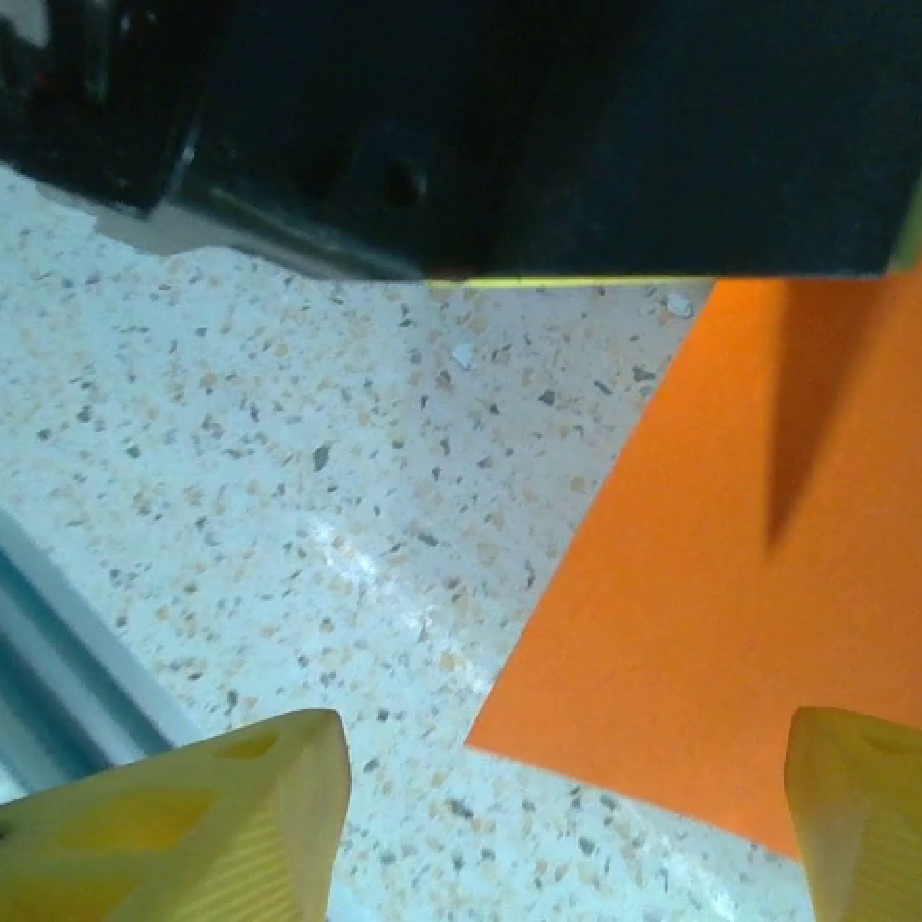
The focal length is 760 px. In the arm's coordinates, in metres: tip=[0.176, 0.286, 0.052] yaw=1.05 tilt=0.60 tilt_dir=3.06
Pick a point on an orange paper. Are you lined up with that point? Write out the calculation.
Orange paper: at (882, 500)
Where the gripper would land if lowered straight down: (629, 681)
Error right in the picture ≈ 0.042 m
Error up in the picture ≈ 0.031 m
Picture right, in the arm's axes = (cos(yaw), sin(yaw)) = (cos(1.05), sin(1.05)) = (0.498, 0.867)
Picture up, in the arm's axes = (-sin(yaw), cos(yaw)) = (-0.867, 0.498)
Move = error right × picture right + error up × picture up = 0.042 × (0.498, 0.867) + 0.031 × (-0.867, 0.498) = (-0.006, 0.052) m
Goal = tip + move = (0.176, 0.286) + (-0.006, 0.052) = (0.170, 0.338) m
Length of the move = √((-0.006)² + 0.052²) = 0.052 m
Lined up (within 0.02 m)? 0.052 ≥ 0.02, so no
